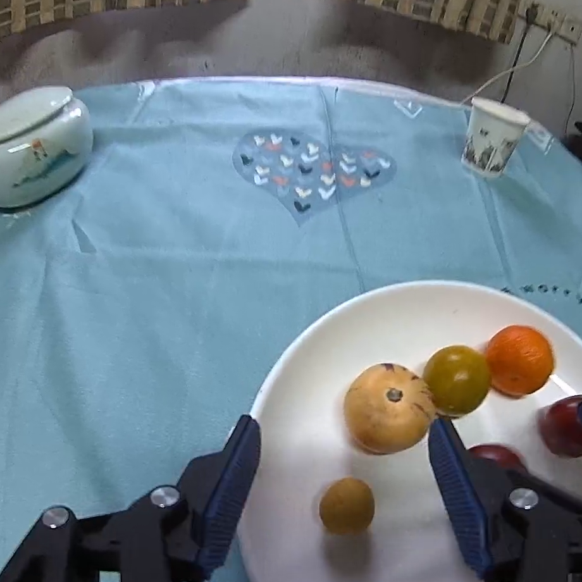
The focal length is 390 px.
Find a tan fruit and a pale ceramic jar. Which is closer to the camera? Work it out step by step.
Tan fruit: pixel (386, 405), depth ≈ 18.1 cm
Pale ceramic jar: pixel (35, 140), depth ≈ 22.6 cm
Depths: 18.1 < 22.6
Closer to the camera: tan fruit
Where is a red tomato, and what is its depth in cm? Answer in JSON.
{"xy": [562, 431], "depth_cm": 19.6}
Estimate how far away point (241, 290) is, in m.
0.253
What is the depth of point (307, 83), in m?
0.475
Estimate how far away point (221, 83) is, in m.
0.443
